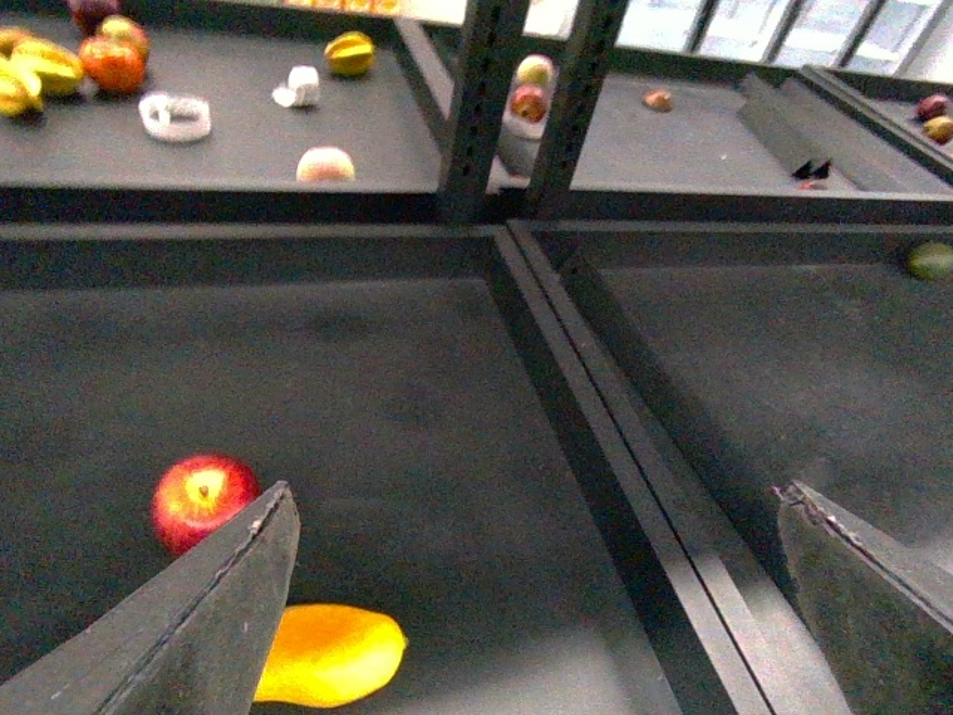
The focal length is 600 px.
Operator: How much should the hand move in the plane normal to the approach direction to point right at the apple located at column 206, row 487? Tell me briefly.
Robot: You'd move 8.4 in to the left and 9.1 in down.
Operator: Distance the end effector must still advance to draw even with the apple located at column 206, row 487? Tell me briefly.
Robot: 10.3 in in the pointing direction.
